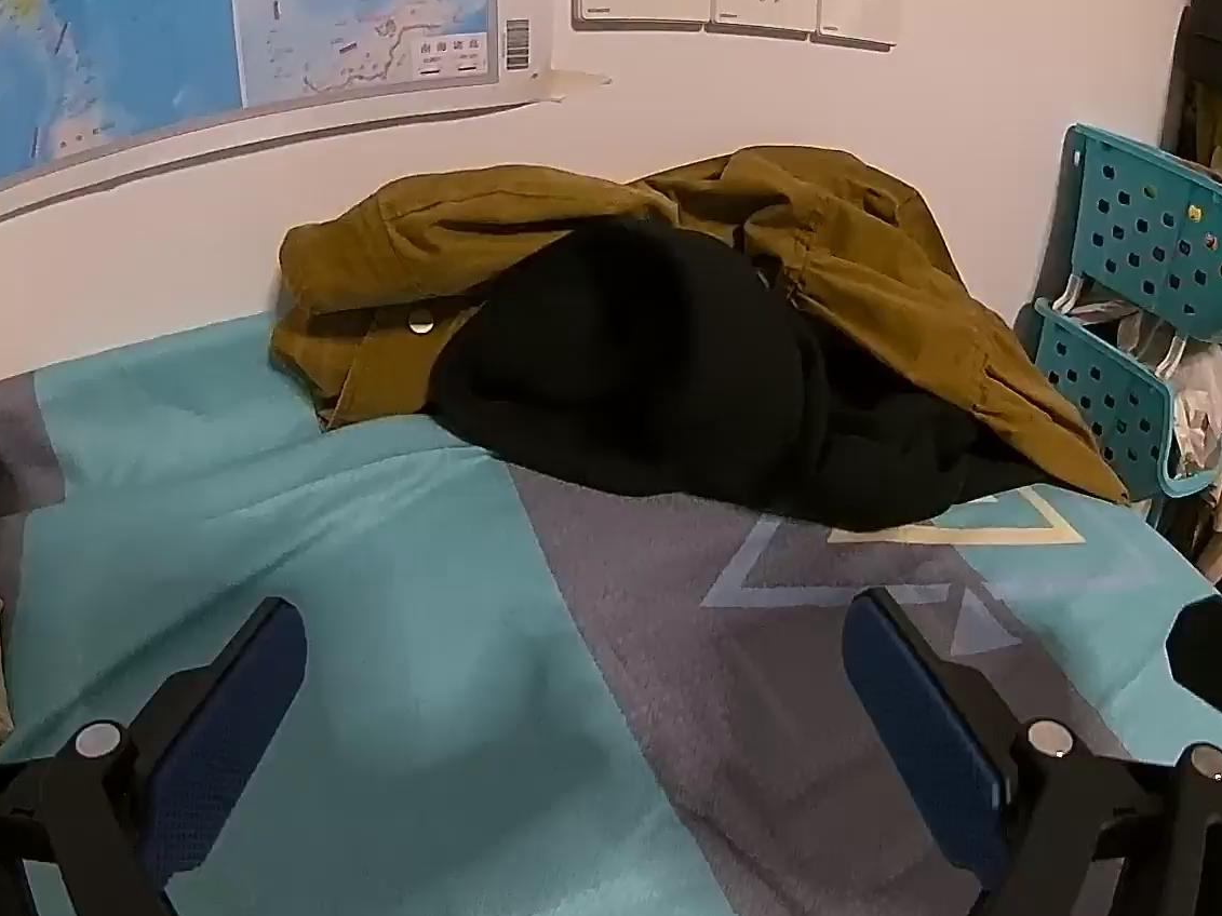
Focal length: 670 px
teleop here, will the black garment at 631,359 fit between the pads at 20 cm open? yes
